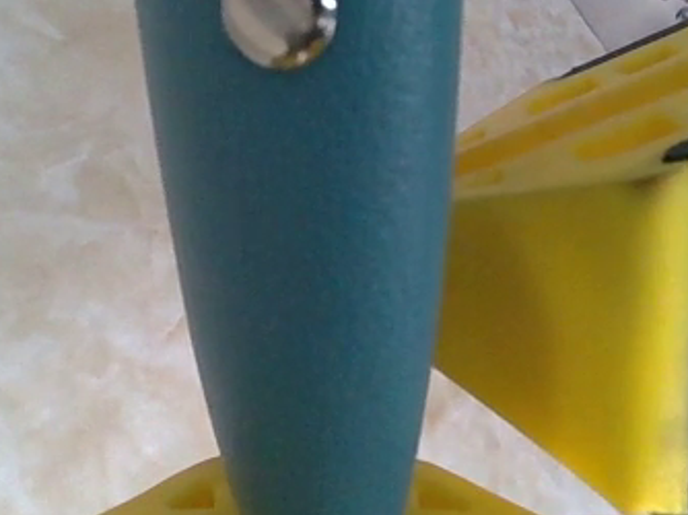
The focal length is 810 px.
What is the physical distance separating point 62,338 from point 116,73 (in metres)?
0.110

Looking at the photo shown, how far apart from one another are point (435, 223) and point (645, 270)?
0.025 m

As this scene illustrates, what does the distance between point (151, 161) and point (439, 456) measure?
15.6cm

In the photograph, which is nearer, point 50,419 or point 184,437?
point 50,419

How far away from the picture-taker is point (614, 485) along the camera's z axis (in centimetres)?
7.5

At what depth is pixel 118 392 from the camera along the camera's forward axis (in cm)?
24.4

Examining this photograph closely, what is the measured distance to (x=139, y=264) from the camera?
0.879ft

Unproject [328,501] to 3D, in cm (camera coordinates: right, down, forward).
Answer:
(-0.1, 1.7, 5.6)

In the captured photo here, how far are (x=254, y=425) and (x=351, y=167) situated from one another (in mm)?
20

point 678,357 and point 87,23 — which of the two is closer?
point 678,357

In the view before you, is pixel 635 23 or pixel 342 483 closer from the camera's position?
pixel 342 483

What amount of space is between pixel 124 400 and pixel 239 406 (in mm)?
200

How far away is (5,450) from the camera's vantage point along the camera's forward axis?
215mm

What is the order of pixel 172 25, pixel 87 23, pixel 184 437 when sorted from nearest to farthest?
pixel 172 25 → pixel 184 437 → pixel 87 23

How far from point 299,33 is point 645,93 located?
0.216ft

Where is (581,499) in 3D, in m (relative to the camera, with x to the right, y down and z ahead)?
(0.104, 0.105, 0.363)

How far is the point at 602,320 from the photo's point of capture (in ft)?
0.237

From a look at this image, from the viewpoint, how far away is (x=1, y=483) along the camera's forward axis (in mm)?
211

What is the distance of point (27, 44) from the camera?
27.7 cm

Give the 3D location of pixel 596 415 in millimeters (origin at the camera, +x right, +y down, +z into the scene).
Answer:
(23, 14, 75)

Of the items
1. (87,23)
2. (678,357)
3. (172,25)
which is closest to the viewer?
(172,25)

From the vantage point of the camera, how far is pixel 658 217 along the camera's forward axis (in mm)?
66

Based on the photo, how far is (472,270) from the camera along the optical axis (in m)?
0.084
